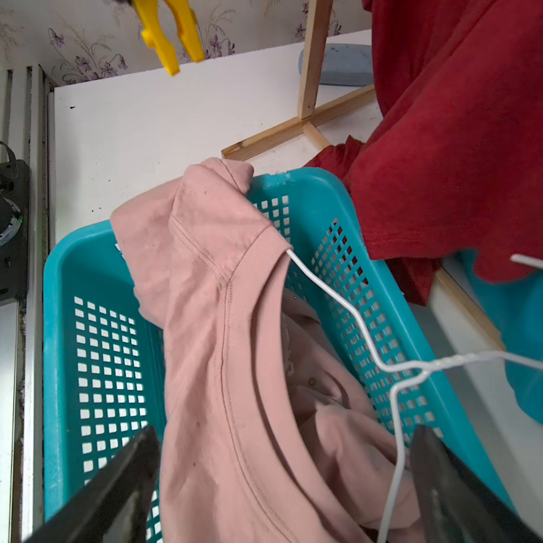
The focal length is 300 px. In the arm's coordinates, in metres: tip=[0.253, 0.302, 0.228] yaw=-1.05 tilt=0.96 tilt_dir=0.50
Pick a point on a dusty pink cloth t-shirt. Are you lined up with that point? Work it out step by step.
Dusty pink cloth t-shirt: at (279, 459)
Spot straight below the gripper: (276, 446)
Offset right in the picture ≈ 0.002 m
Offset up in the picture ≈ -0.006 m
Picture right, in the arm's axes = (cos(yaw), sin(yaw)) = (cos(-1.05), sin(-1.05)) = (0.498, -0.867)
Picture up, in the arm's axes = (-sin(yaw), cos(yaw)) = (0.867, 0.498)
Move = offset right × picture right + offset up × picture up = 0.002 × (0.498, -0.867) + (-0.006) × (0.867, 0.498) = (-0.004, -0.005) m
Goal = tip + move = (0.253, 0.302) + (-0.004, -0.005) = (0.249, 0.297) m
Length of the move = √((-0.004)² + (-0.005)²) = 0.006 m
Lined up (within 0.02 m)? 0.006 < 0.02, so yes
